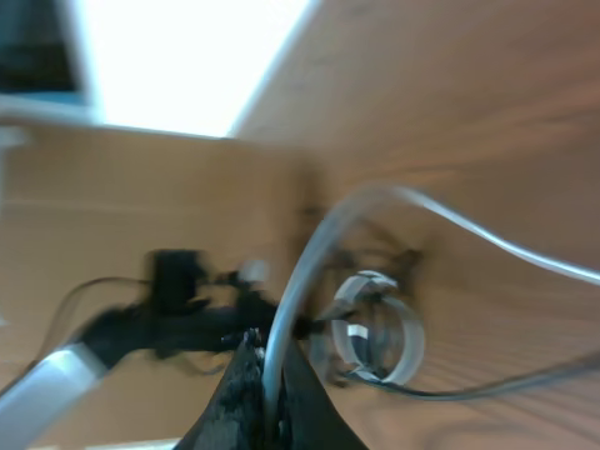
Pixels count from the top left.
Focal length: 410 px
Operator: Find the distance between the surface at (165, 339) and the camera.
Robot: 45.6 cm
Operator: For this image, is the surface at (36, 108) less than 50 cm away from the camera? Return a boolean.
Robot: false
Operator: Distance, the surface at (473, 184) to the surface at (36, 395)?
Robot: 45.7 cm
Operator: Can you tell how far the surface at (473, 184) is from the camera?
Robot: 31.4 cm
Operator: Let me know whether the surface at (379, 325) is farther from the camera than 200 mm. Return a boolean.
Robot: true
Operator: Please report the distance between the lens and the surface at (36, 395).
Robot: 39.3 cm
